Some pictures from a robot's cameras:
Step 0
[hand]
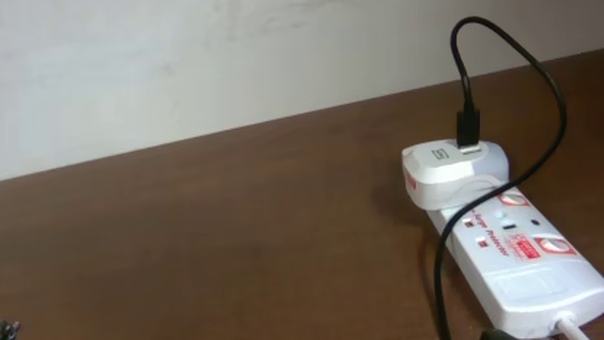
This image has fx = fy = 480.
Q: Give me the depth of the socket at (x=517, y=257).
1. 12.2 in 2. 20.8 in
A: 1
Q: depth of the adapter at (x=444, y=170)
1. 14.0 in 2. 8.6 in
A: 1
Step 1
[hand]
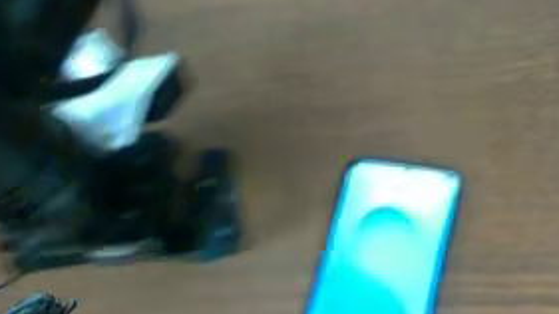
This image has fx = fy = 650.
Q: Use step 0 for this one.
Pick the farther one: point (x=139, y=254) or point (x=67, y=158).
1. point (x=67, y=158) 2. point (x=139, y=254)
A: 1
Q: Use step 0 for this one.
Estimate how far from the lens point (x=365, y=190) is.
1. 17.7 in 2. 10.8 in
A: 1
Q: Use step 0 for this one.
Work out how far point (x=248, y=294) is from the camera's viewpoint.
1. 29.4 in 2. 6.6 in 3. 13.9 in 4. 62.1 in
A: 3
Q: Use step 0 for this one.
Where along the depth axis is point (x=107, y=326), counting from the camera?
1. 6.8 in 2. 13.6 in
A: 2
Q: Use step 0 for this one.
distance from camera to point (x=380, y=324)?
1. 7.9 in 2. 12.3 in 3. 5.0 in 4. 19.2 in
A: 2
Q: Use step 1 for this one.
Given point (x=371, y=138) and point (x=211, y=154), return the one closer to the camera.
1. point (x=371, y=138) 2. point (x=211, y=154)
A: 2
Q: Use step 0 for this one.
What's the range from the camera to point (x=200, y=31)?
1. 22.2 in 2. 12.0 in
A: 1
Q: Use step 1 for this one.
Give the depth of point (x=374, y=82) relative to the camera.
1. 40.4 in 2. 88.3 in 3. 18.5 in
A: 3
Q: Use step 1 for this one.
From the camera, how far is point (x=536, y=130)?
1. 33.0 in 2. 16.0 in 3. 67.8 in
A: 2
